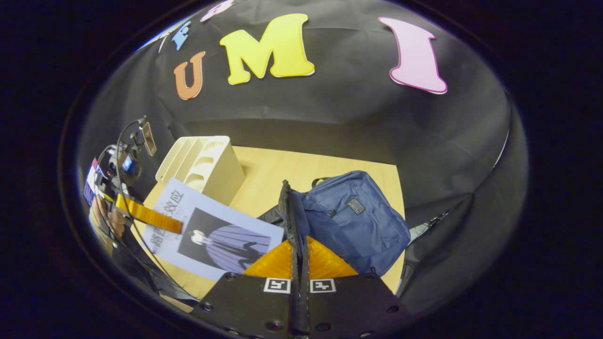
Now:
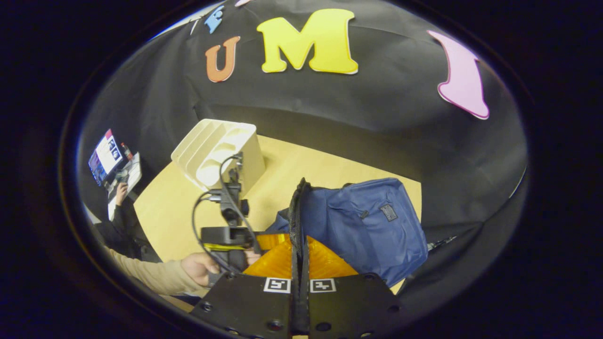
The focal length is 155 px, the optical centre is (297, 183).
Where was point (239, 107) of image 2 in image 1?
[211, 121]
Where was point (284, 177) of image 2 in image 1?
[264, 181]
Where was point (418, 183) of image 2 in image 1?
[393, 166]
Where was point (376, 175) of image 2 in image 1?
[350, 166]
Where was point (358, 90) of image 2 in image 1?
[318, 89]
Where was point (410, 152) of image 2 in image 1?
[377, 138]
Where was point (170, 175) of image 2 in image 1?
[157, 195]
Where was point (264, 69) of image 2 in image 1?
[230, 82]
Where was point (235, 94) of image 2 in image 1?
[206, 109]
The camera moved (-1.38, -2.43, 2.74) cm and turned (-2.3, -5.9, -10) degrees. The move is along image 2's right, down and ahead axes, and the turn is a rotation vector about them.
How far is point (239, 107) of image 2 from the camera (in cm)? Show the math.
Match in image 1: (211, 121)
Lens distortion: too large to triangulate
Depth by eye ≈ 64.0 cm
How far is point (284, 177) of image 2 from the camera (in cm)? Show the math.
Match in image 1: (264, 181)
Lens distortion: small
With the camera's turn undone = (264, 181) rotated by (2.3, 5.9, 10) degrees = (282, 171)
Disparity in y = 171 - 177 = -6 px, too small to triangulate
Depth by eye ≈ 55.5 cm
